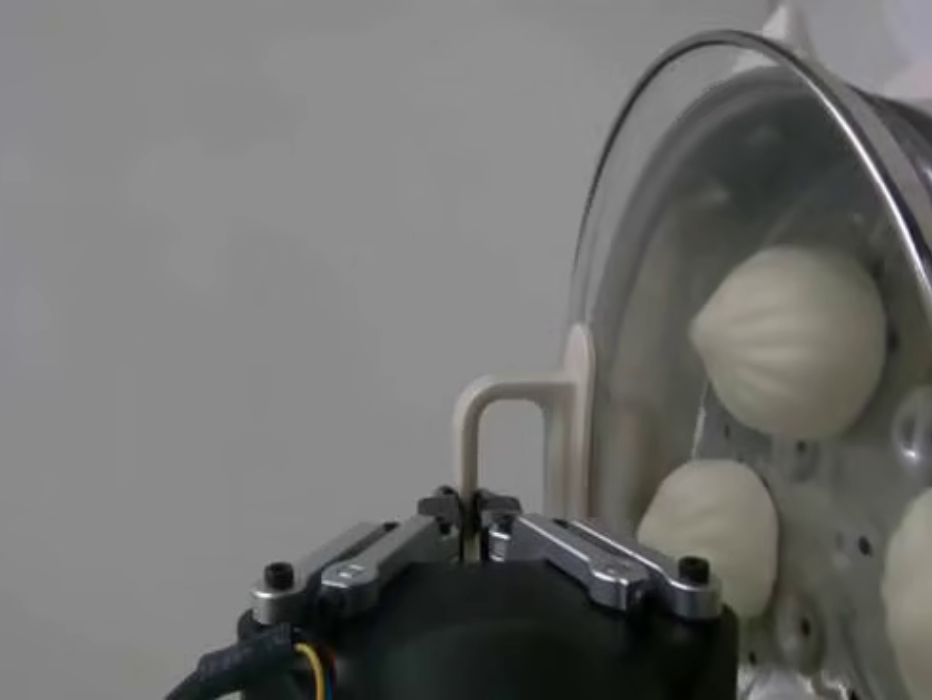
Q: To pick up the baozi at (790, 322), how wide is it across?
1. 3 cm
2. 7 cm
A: 2. 7 cm
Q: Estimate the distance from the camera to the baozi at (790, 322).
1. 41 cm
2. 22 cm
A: 2. 22 cm
